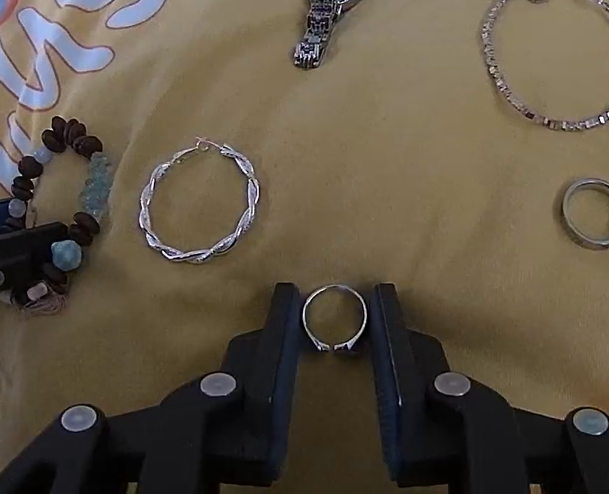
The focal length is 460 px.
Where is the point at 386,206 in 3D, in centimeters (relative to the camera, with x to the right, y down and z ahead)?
(2.2, -1.1, 12.0)

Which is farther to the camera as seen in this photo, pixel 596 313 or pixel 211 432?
pixel 596 313

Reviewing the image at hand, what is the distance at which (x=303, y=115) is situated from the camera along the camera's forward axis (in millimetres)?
139

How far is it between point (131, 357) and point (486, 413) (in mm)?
93

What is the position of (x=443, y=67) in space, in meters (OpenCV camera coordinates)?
(0.045, -0.057, 0.134)

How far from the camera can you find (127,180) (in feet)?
0.472

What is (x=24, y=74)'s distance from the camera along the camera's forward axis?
18.0cm

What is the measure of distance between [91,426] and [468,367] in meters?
0.081

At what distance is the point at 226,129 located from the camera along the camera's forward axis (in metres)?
0.143

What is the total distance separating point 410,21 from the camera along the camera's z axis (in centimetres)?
14.5

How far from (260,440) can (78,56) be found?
0.600 feet

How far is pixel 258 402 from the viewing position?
0.081 metres

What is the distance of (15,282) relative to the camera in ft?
0.412

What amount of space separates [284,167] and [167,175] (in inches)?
1.55

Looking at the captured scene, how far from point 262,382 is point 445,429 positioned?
0.035 metres

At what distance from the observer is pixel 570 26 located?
0.127 metres

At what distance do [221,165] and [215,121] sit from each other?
0.72 inches

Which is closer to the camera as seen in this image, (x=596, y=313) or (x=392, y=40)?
(x=596, y=313)

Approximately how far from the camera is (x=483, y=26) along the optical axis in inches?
5.33

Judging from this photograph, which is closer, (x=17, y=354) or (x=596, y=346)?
(x=596, y=346)

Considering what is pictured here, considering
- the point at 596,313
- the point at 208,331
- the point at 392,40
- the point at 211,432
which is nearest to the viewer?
the point at 211,432

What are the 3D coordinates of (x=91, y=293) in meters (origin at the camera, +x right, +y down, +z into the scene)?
(-0.066, 0.016, 0.131)

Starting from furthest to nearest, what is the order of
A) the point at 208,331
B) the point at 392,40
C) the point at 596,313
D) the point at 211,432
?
the point at 392,40 > the point at 208,331 > the point at 596,313 > the point at 211,432
